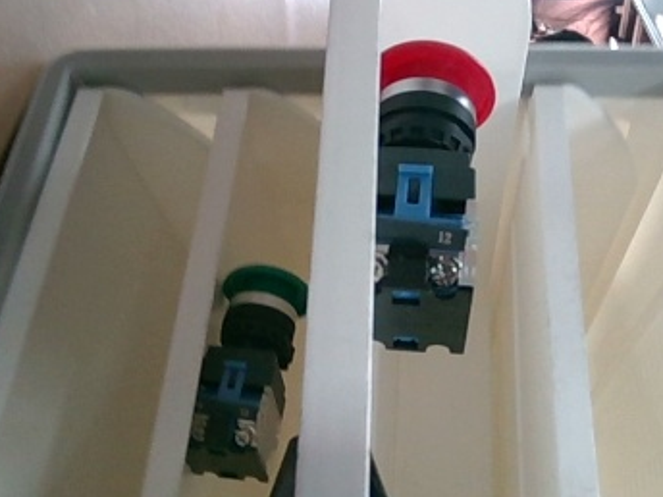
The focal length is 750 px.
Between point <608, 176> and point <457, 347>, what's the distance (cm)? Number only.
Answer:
16.9
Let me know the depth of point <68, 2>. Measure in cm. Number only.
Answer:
34.0
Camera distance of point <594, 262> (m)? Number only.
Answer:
0.334
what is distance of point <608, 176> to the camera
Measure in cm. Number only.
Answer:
31.3
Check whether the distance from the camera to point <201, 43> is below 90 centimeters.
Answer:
Yes
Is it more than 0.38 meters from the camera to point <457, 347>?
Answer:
No
